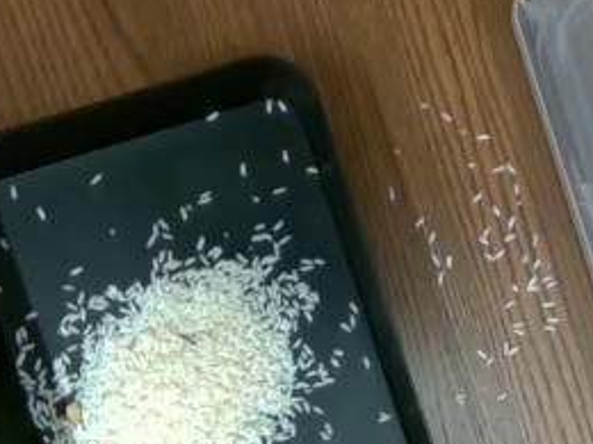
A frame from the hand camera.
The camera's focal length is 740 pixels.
Query: What's the 3D distance pixel (521, 39) to pixel (53, 347)?
Result: Around 10.8 inches
Query: Tell me the distance from the viewpoint to pixel (160, 190).
Result: Around 14.6 inches
Query: what depth is pixel (53, 347) at
Result: Around 14.5 inches
Query: Pixel (17, 413) from pixel (222, 363), distance?
Result: Around 3.8 inches
Query: Say the depth of pixel (409, 338).
Result: Around 14.4 inches
Query: Depth of pixel (222, 363) from the viewer?
Result: Around 14.3 inches
Query: Pixel (521, 39) closer than 30 inches to the lens?
Result: Yes
Query: Depth estimate for pixel (377, 105), please.
Result: Around 14.7 inches
